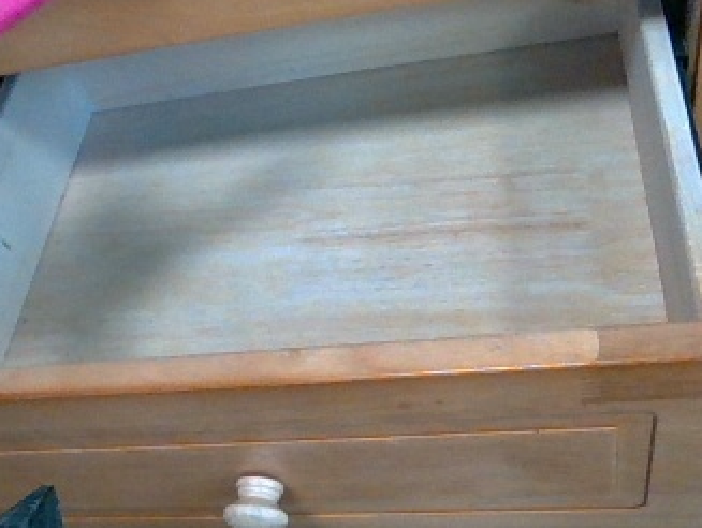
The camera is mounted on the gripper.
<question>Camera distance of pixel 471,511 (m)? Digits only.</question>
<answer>0.344</answer>
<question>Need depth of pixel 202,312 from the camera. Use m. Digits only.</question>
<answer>0.439</answer>
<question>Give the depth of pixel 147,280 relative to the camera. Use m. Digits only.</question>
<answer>0.462</answer>
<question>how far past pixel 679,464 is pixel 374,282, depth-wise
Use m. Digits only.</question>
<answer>0.129</answer>
